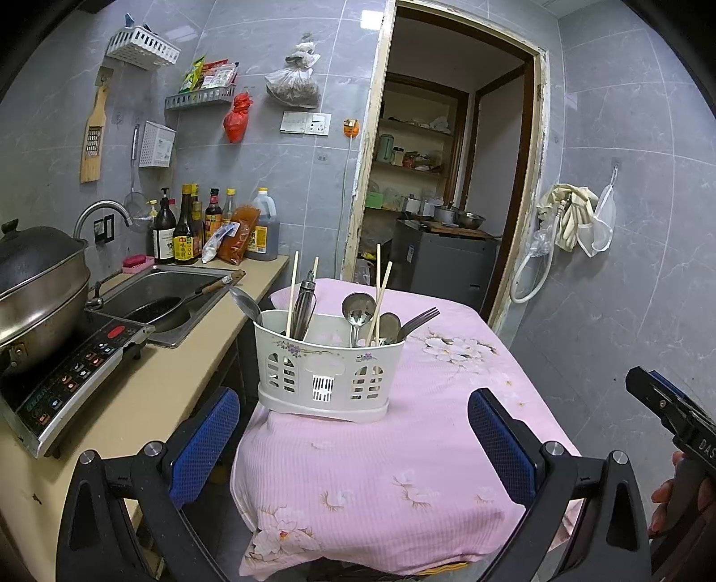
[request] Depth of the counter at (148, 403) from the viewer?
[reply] 29.0 cm from the camera.
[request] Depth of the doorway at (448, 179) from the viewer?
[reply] 201.2 cm from the camera.
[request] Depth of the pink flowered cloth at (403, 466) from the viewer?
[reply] 26.6 cm from the camera.
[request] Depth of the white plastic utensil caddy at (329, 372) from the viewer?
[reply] 31.6 cm from the camera.
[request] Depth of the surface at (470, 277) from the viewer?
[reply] 147.2 cm from the camera.
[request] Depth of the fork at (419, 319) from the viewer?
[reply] 33.2 cm from the camera.
